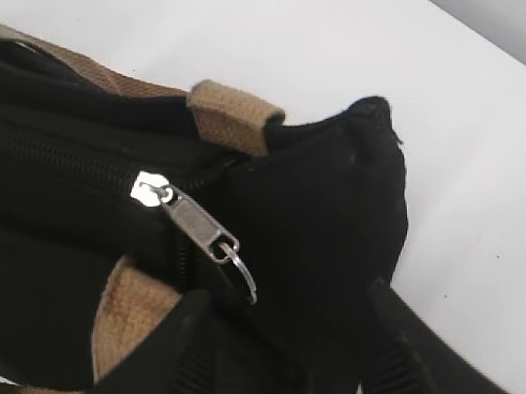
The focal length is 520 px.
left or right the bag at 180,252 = left
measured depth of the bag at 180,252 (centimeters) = 15
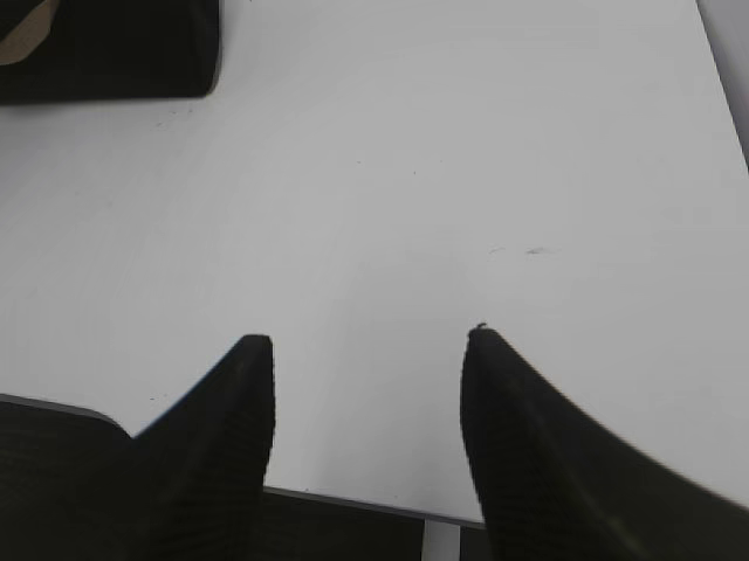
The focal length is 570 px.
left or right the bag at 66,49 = left
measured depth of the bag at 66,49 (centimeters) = 41
